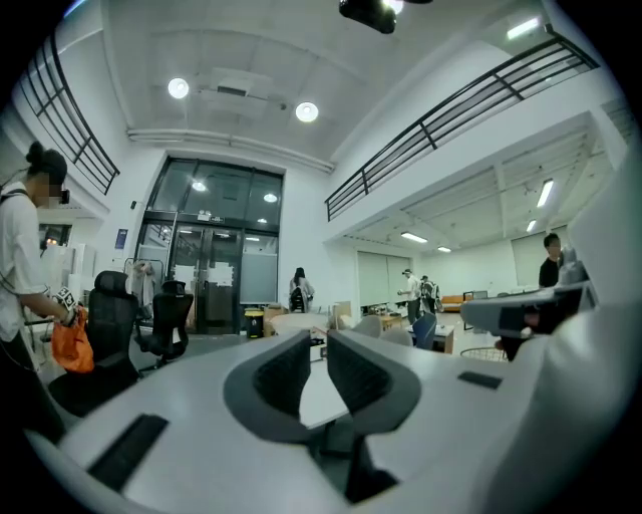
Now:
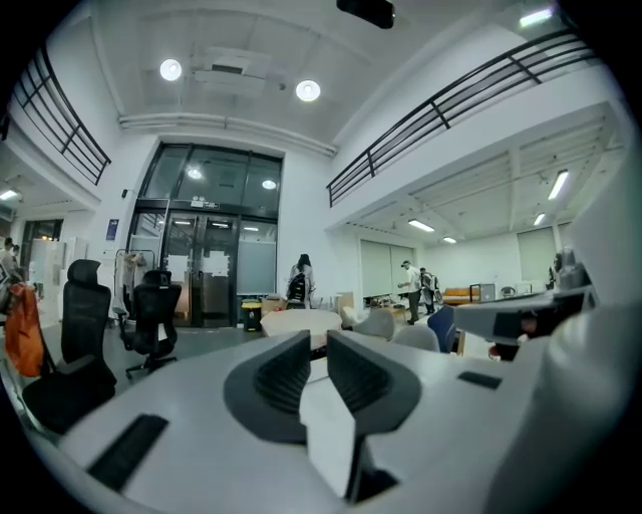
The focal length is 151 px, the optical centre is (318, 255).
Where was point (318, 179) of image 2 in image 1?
[317, 194]
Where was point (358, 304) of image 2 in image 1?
[355, 313]
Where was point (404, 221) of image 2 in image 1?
[398, 233]
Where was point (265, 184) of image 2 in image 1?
[266, 197]
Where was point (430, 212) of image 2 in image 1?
[422, 224]
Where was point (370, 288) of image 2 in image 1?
[367, 297]
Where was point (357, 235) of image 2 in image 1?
[354, 247]
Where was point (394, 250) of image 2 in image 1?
[391, 260]
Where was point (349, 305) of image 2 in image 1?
[347, 314]
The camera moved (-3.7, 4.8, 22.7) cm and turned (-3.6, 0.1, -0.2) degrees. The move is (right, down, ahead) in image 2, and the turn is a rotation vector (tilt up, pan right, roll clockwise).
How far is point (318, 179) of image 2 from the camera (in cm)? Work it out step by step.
Match in image 1: (317, 194)
Lens distortion: small
Corrected for the turn = (317, 194) rotated by (3.6, -0.1, 0.2) degrees = (317, 183)
Disparity in y = 183 - 179 = 4 px, too small to triangulate
Depth by eye: about 390.4 cm
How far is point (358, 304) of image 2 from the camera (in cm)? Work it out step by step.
Match in image 1: (355, 313)
Lens distortion: small
Corrected for the turn = (355, 313) rotated by (3.6, -0.1, 0.2) degrees = (354, 302)
Disparity in x = 354 - 358 = -4 px, too small to triangulate
Depth by eye: about 387.9 cm
